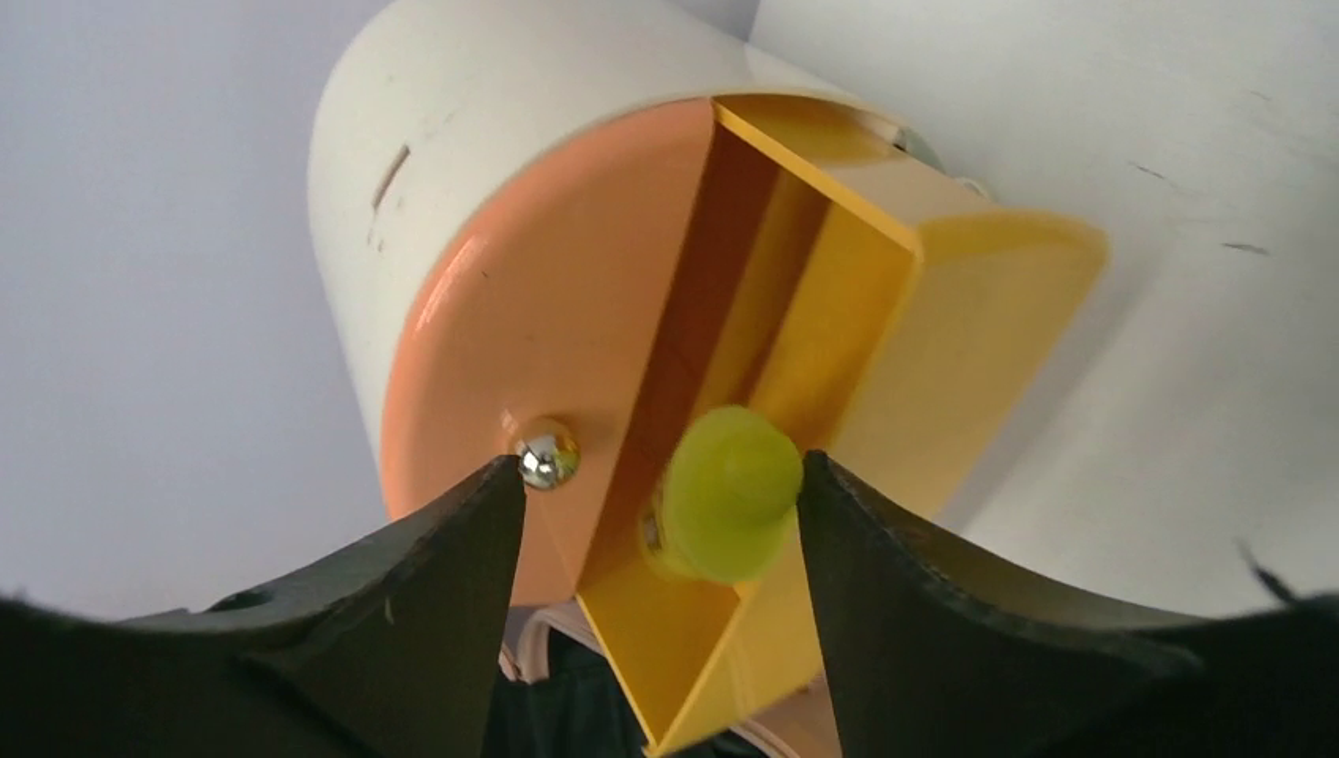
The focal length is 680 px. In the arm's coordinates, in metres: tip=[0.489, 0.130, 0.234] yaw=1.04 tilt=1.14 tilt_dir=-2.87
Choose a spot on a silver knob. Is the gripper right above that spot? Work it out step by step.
Silver knob: at (547, 452)
Spot straight below the gripper: (903, 418)
Offset right in the image ~ -0.071 m
Offset up in the image ~ -0.015 m
Image right, in the arm's axes = (cos(yaw), sin(yaw)) = (cos(1.04), sin(1.04)) = (0.506, 0.862)
Image up, in the arm's axes = (-sin(yaw), cos(yaw)) = (-0.862, 0.506)
Move = offset right * image right + offset up * image up = -0.071 * (0.506, 0.862) + (-0.015) * (-0.862, 0.506) = (-0.023, -0.069) m
New position = tip + move = (0.489, 0.130) + (-0.023, -0.069) = (0.466, 0.061) m
Length of the move = sqrt((-0.023)**2 + (-0.069)**2) = 0.073 m
Lined up (within 0.02 m)? 0.073 >= 0.02, so no
